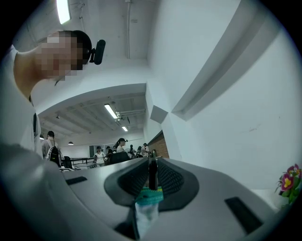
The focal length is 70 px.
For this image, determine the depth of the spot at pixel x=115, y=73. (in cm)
115.3 centimeters, roughly.
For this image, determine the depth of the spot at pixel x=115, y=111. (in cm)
338.0 centimeters, roughly.
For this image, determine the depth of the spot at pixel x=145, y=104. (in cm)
297.2 centimeters, roughly.
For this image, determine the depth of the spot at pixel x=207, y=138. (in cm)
53.7 centimeters, roughly.
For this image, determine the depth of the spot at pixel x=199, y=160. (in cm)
63.0 centimeters, roughly.
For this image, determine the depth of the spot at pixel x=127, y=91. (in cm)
121.7 centimeters, roughly.
